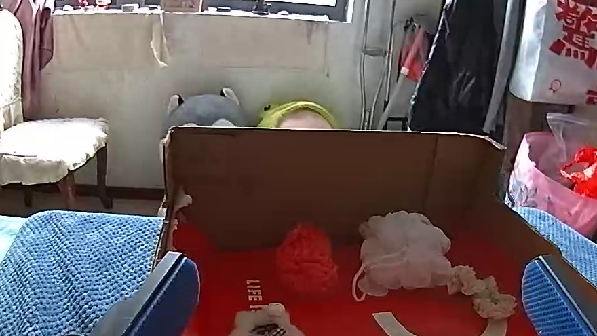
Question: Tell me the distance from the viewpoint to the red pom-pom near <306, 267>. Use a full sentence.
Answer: The z-distance from the camera to the red pom-pom near <306, 267> is 36.2 cm.

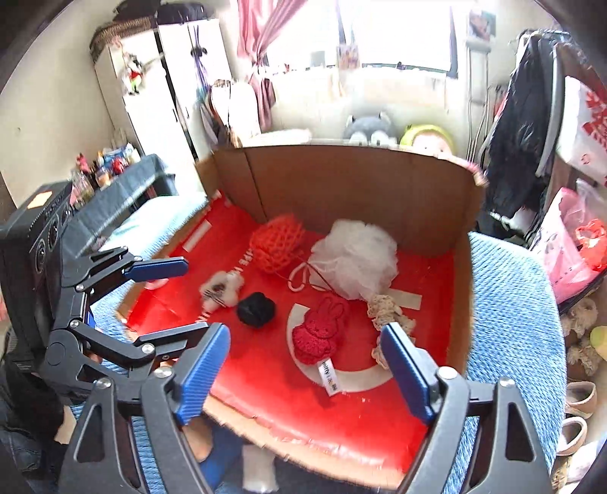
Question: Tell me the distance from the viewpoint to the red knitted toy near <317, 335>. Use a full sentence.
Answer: The z-distance from the camera to the red knitted toy near <317, 335> is 20.3 cm.

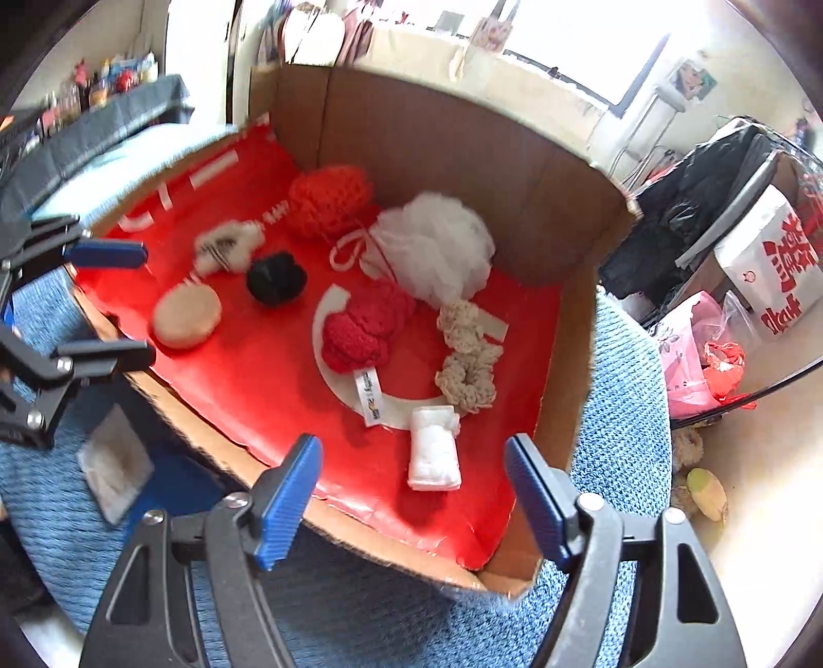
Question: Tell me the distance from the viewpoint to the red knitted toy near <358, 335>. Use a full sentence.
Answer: The z-distance from the camera to the red knitted toy near <358, 335> is 18.3 cm.

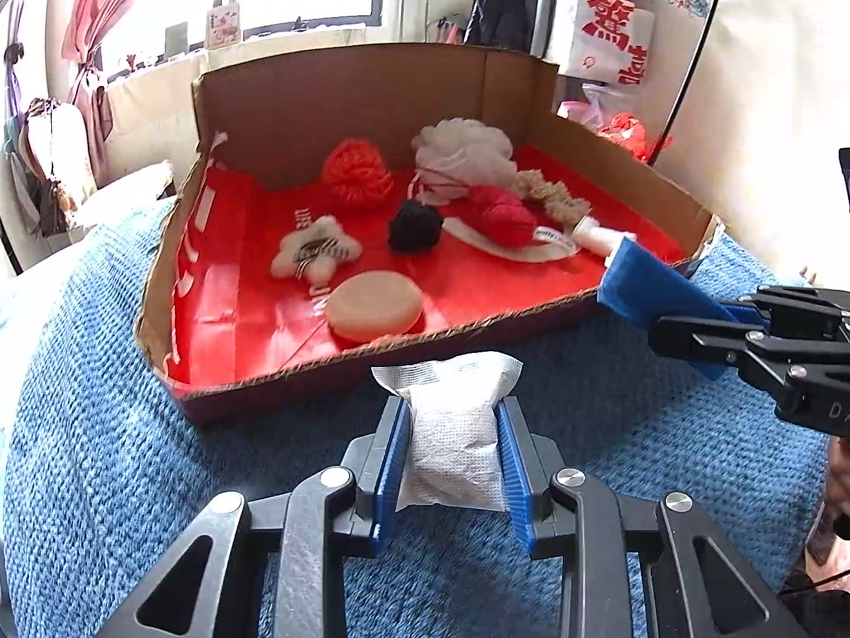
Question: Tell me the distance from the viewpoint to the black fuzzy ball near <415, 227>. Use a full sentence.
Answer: The z-distance from the camera to the black fuzzy ball near <415, 227> is 23.1 cm.

